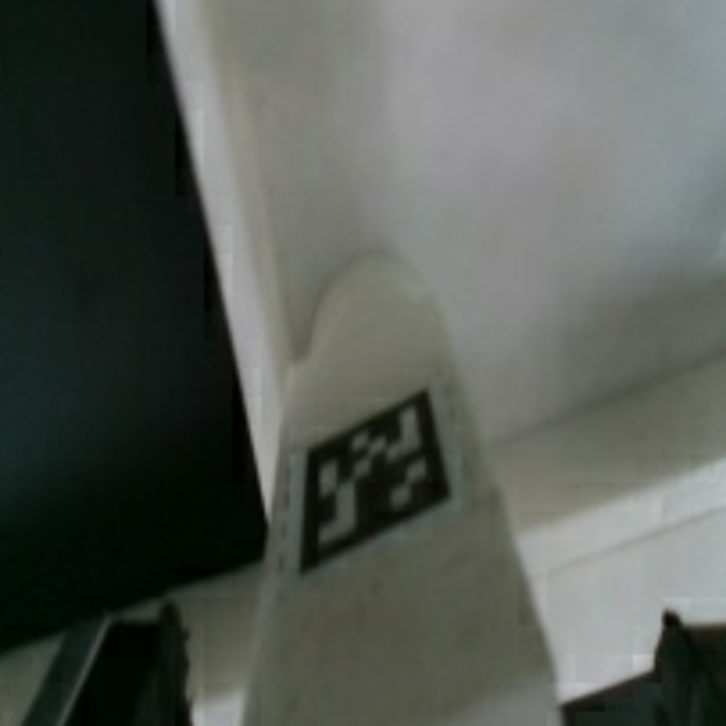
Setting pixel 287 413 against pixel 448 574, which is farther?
pixel 287 413

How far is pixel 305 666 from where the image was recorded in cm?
6.2

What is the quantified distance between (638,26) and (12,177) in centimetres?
14.2

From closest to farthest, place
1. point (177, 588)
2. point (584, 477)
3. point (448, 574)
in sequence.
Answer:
point (448, 574) → point (584, 477) → point (177, 588)

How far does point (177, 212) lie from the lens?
132mm

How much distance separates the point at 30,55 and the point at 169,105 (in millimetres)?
30

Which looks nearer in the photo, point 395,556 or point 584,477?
point 395,556

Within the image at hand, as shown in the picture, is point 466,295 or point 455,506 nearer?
point 455,506

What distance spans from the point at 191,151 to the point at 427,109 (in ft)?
0.176

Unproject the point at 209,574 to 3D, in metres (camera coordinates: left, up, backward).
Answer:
(0.041, -0.031, -0.151)

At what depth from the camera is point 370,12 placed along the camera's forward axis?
123mm

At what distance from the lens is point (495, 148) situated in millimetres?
130

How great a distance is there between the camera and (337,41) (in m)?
0.124

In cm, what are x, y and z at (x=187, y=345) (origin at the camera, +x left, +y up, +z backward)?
(4.2, 0.2, -13.9)

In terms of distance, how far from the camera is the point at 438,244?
13.4 cm

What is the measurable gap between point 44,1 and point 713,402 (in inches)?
6.24

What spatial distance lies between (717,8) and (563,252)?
4.4cm

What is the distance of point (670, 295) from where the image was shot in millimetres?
138

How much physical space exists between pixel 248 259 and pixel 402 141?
41 mm

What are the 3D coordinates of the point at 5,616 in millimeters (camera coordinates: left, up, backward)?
(94, -38, -152)

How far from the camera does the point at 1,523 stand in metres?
0.147

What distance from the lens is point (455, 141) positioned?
129mm

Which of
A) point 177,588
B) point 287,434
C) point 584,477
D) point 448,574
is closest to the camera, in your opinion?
point 448,574
